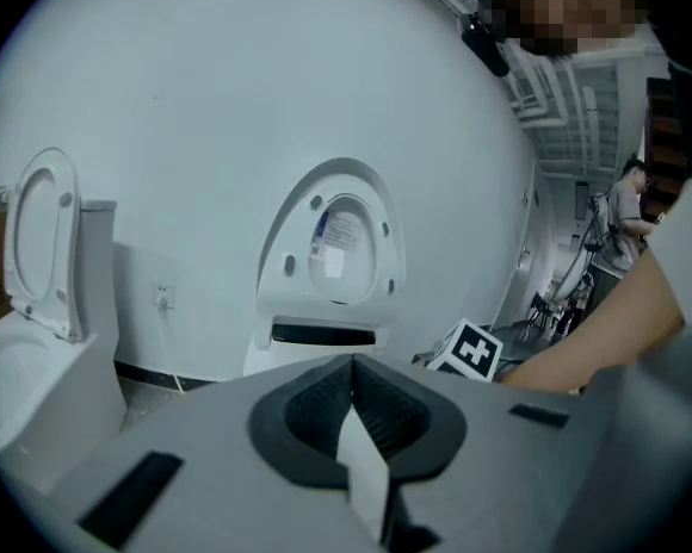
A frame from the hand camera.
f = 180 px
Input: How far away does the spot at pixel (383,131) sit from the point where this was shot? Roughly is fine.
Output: Close to 561 millimetres.
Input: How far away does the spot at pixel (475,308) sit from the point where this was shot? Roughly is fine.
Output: Close to 1293 millimetres.
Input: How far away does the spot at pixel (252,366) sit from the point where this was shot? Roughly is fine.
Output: Close to 366 millimetres.
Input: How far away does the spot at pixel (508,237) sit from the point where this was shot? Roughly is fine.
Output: Close to 1271 millimetres.
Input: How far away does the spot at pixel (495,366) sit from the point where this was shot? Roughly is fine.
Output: Close to 159 millimetres.
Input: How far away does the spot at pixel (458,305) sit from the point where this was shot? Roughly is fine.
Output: Close to 1142 millimetres.
